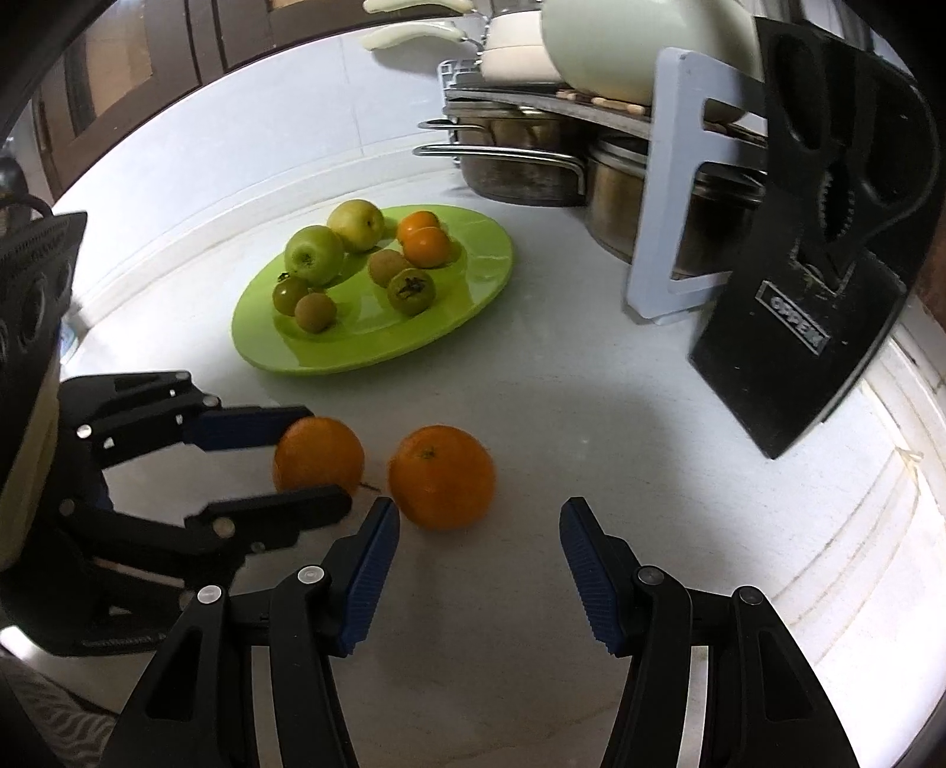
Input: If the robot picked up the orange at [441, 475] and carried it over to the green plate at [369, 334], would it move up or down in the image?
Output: up
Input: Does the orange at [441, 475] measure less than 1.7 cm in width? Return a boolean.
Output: false
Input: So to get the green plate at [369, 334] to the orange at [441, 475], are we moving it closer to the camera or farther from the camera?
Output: closer
